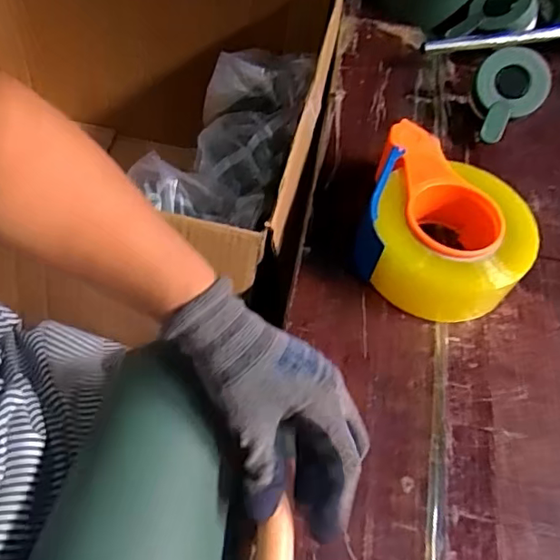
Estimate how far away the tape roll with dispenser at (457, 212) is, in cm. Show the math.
Edge pixels: (377, 169), (530, 270)
Physical span ~ 16.1 cm
Span in pixels = sqrt((530 - 377)**2 + (270 - 169)**2) = 183 px
Focal length ~ 560 px
Depth = focal length * physical span / span in pixels = 560 * 16.1 / 183 = 49.3 cm
